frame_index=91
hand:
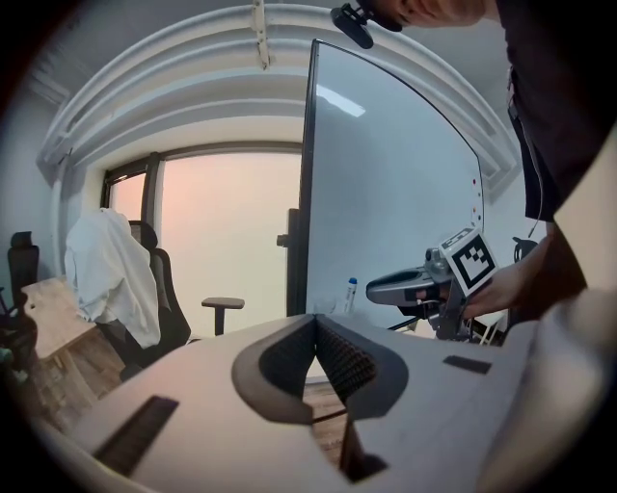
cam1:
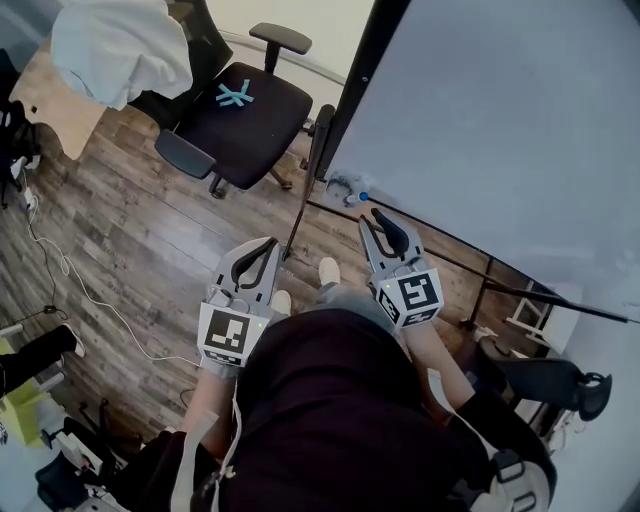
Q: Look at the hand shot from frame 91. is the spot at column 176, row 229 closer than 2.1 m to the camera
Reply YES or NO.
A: YES
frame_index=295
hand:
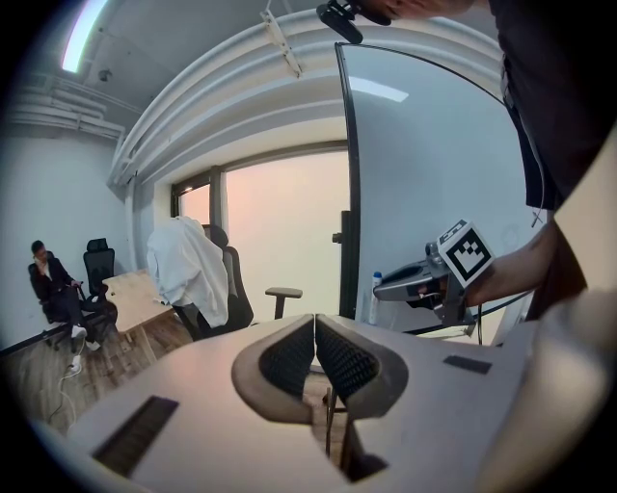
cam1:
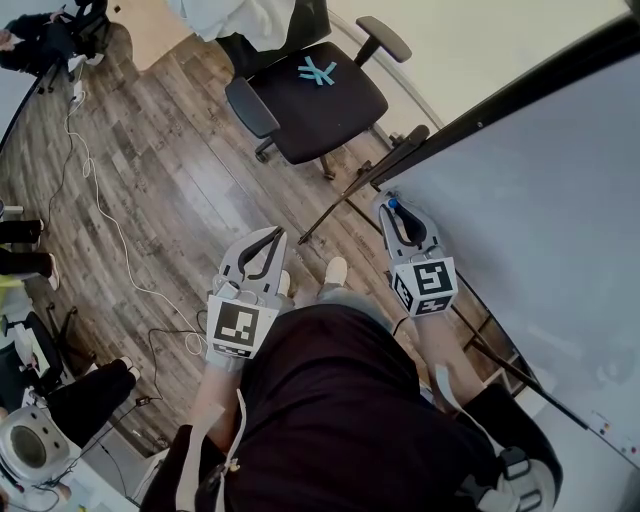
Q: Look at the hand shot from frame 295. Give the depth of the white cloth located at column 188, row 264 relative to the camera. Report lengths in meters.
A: around 0.501 m
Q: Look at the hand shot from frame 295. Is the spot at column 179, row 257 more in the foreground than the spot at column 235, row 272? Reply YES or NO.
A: YES
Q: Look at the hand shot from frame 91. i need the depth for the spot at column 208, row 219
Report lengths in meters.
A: around 0.953 m
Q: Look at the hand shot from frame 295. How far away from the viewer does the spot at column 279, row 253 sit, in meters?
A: around 1.232 m
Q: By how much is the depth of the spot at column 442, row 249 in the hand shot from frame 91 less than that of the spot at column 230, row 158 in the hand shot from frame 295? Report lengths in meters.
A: 0.938 m
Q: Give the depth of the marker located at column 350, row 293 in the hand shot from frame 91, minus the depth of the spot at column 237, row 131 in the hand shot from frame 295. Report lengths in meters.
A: -0.592 m
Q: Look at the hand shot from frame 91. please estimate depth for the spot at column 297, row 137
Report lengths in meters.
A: around 0.873 m
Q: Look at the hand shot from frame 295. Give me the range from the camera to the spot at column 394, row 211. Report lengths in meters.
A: around 0.282 m
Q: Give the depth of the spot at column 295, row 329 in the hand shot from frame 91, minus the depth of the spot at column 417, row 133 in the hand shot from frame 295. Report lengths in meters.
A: -0.166 m
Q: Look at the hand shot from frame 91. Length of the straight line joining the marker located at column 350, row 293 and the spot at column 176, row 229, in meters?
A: around 1.336 m
